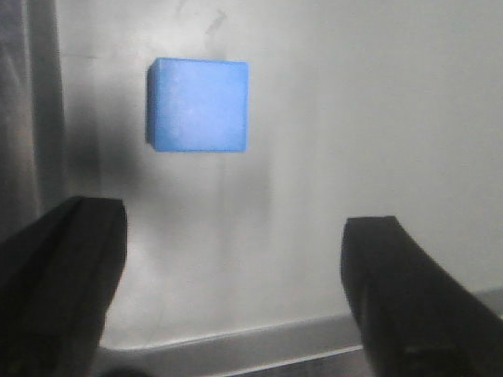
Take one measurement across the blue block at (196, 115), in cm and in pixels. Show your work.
True size ≈ 3.3 cm
Edges: (195, 151), (198, 60)
Size in the image = √((198 - 195)² + (151 - 60)²) = 91 px
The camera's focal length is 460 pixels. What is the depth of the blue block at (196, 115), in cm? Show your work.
Depth = focal length · true size / size in the image = 460 · 3.3 / 91 = 16.7 cm
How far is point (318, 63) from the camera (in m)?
0.226
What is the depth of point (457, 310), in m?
0.082
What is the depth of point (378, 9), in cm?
23.3
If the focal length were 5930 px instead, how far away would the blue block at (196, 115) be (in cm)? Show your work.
Depth = focal length · true size / size in the image = 5930 · 3.3 / 91 = 215.0 cm
